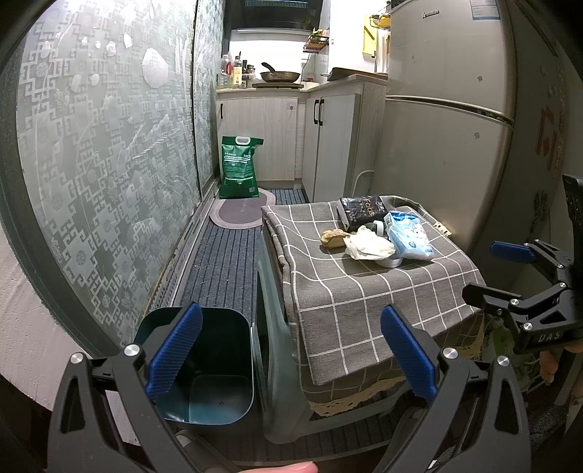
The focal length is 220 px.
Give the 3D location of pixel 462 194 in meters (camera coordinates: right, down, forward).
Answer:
(0.293, -0.079, 0.287)

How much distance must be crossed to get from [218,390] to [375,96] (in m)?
0.926

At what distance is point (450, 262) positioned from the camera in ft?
0.800

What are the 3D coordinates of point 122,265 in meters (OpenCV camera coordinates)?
(-0.402, 0.058, 0.430)

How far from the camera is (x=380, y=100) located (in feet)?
1.706

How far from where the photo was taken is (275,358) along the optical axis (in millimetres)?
229

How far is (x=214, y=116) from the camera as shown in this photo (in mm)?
1392

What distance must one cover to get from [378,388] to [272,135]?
1476 mm

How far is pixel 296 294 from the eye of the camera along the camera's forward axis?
0.642 ft

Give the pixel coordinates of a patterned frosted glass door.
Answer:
(98, 163)

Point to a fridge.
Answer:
(449, 120)

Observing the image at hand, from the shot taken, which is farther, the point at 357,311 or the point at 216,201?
the point at 216,201

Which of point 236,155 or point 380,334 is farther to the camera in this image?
point 236,155

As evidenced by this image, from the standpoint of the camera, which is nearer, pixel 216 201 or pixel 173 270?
pixel 173 270

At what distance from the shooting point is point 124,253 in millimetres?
439

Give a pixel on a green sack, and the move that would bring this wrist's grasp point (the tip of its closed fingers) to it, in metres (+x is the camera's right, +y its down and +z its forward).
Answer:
(238,167), offset (-0.323, -0.511, 1.243)

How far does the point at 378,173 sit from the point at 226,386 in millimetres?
733

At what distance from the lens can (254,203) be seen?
1401mm

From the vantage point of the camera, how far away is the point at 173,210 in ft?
2.501

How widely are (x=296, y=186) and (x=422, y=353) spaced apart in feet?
5.317

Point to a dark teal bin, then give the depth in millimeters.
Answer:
(204, 360), 475 millimeters

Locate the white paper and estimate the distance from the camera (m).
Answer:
(370, 246), 0.248 m

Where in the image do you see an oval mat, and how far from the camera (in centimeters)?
(241, 209), 132.9 centimeters
